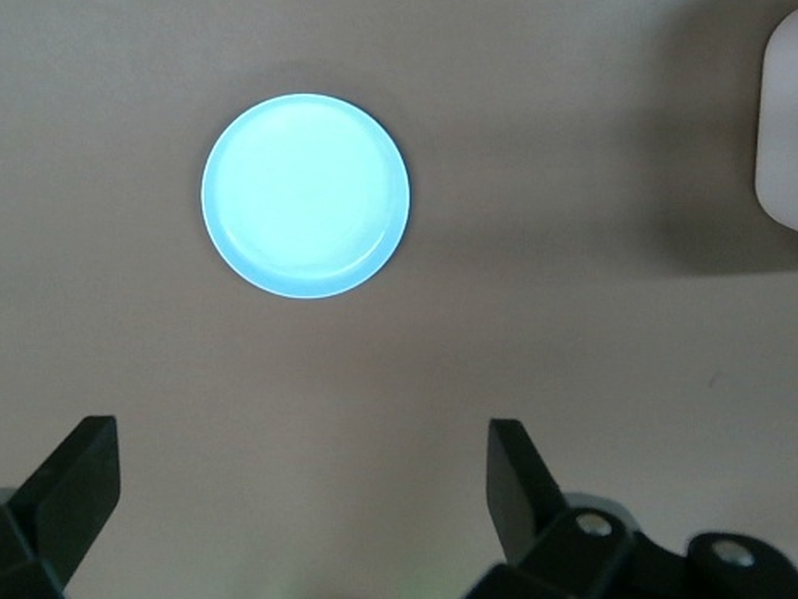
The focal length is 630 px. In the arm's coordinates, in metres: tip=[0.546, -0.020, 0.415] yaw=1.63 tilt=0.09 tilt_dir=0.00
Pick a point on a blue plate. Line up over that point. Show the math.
Blue plate: at (306, 178)
Going straight down, the gripper lands at: (333, 204)
Offset right in the image ≈ -0.023 m
Offset up in the image ≈ 0.024 m
Image right, in the arm's axes = (cos(yaw), sin(yaw)) = (cos(1.63), sin(1.63)) = (-0.059, 0.998)
Image up, in the arm's axes = (-sin(yaw), cos(yaw)) = (-0.998, -0.059)
Move = offset right × image right + offset up × image up = -0.023 × (-0.059, 0.998) + 0.024 × (-0.998, -0.059) = (-0.023, -0.024) m
Target = tip + move = (0.546, -0.020) + (-0.023, -0.024) = (0.523, -0.044) m
Length of the move = √((-0.023)² + (-0.024)²) = 0.033 m
Lined up already (within 0.02 m)? 0.033 ≥ 0.02, so no
